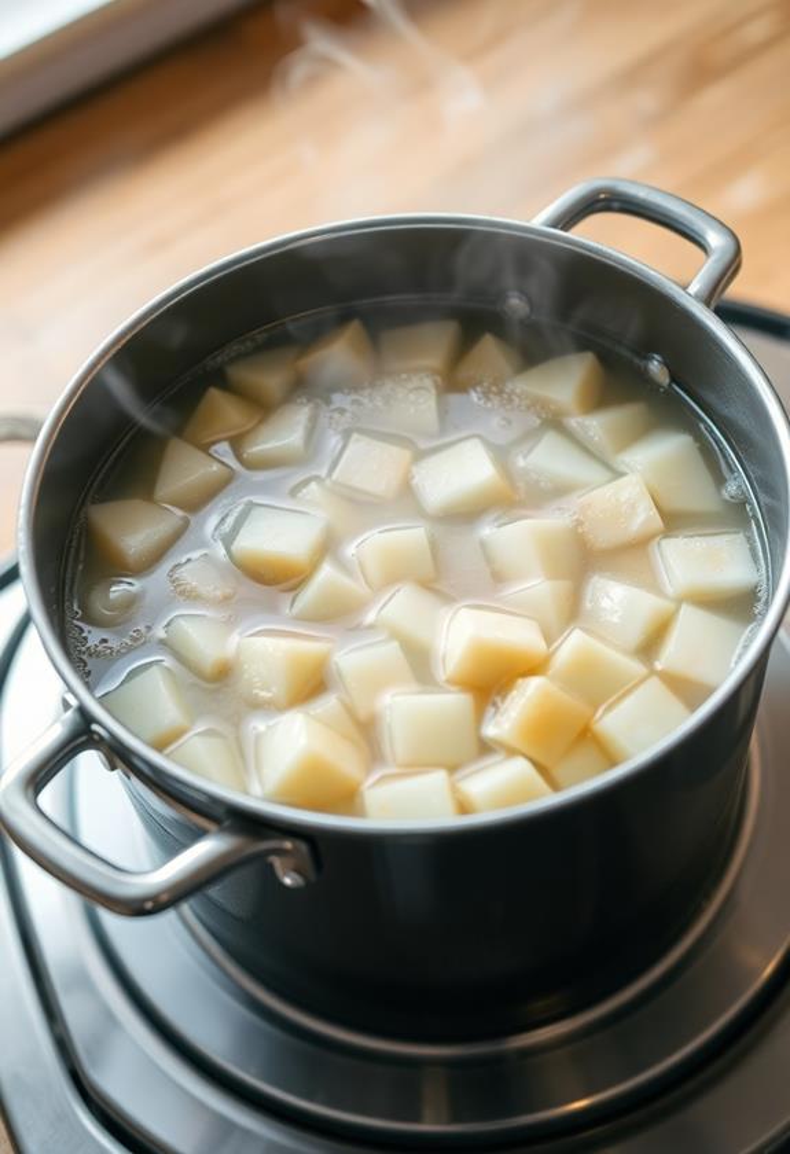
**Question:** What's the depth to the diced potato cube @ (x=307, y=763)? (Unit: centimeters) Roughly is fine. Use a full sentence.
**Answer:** The distance between the lens and the diced potato cube @ (x=307, y=763) is 64 centimetres.

